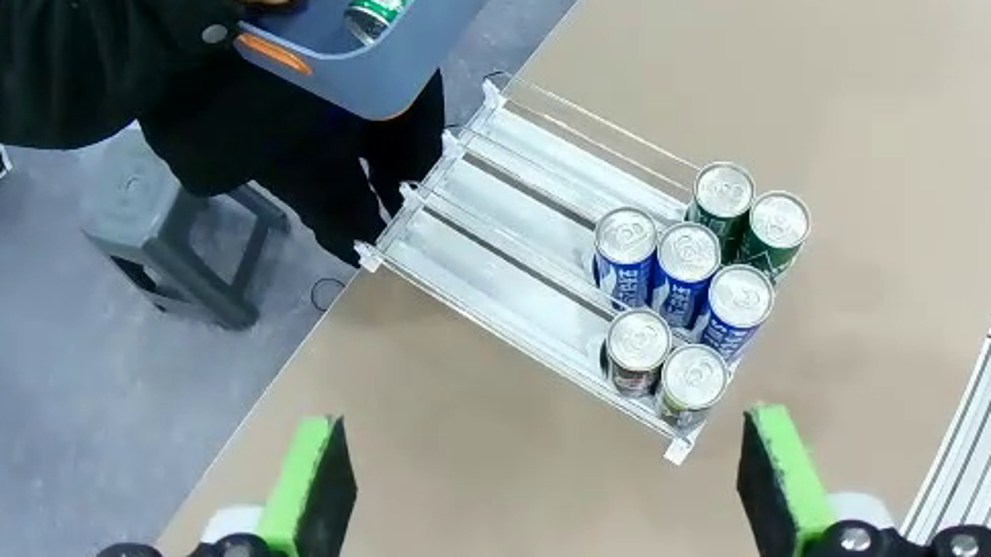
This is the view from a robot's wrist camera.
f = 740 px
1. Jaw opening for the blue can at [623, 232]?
0.049 m
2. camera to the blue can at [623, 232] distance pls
0.594 m
